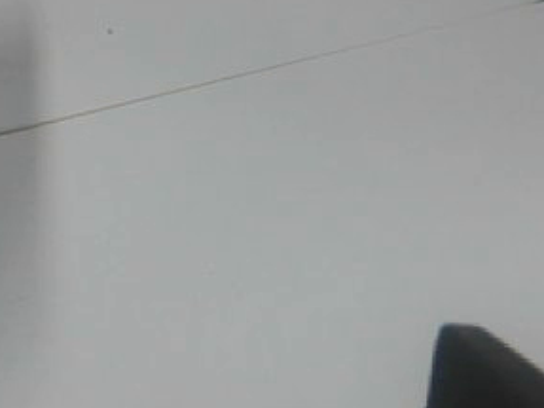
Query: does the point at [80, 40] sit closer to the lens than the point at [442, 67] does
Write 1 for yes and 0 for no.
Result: 0
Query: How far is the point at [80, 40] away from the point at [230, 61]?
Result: 0.117 m
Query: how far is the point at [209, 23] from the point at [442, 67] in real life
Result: 0.163 m
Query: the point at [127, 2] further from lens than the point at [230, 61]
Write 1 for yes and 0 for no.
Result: 1
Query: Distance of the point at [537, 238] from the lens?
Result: 0.419 m
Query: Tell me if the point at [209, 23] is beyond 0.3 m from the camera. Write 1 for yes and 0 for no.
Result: 1
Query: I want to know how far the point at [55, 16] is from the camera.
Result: 0.657 m
